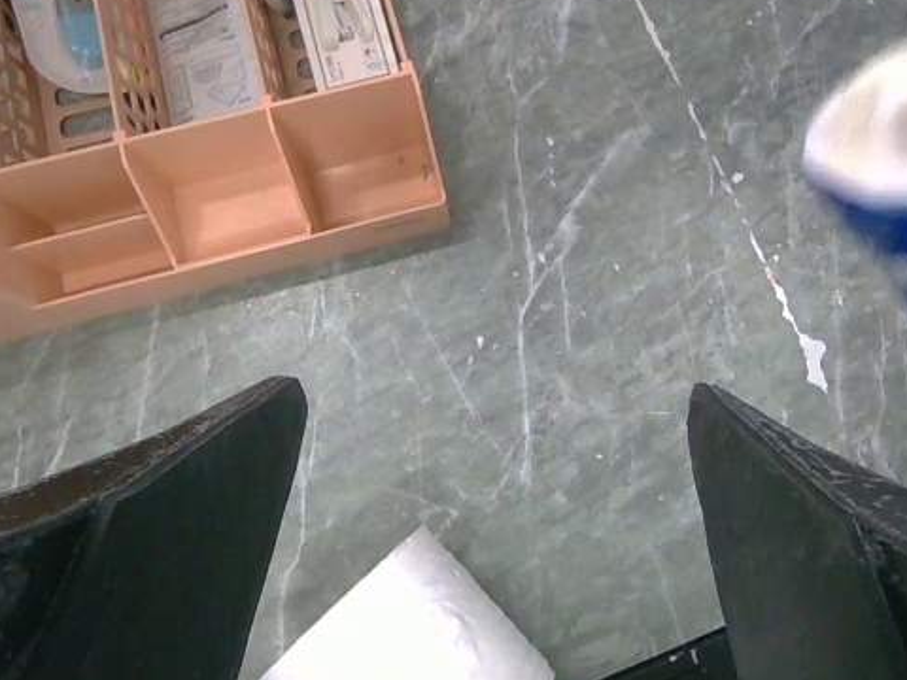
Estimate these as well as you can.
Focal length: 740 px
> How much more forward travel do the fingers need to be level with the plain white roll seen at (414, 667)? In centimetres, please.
0.8 cm
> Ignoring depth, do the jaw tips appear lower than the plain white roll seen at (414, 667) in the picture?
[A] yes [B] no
B
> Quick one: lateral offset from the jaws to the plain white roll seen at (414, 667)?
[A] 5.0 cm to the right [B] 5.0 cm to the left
B
